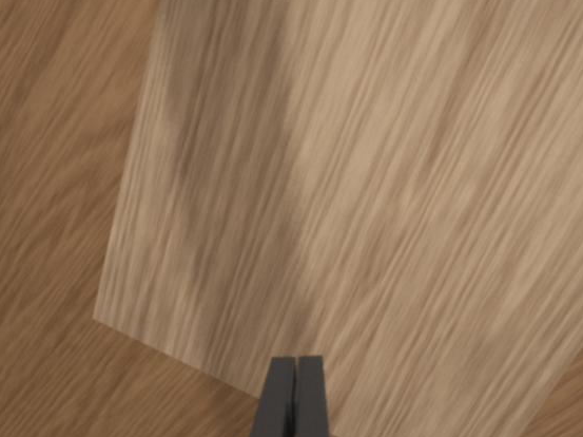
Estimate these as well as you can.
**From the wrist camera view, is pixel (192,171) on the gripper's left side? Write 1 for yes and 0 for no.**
1

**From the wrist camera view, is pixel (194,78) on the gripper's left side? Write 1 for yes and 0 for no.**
1

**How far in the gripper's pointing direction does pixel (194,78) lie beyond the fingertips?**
14.0 cm forward.

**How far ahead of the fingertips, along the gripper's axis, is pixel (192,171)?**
Roughly 14.4 cm ahead of the tips.

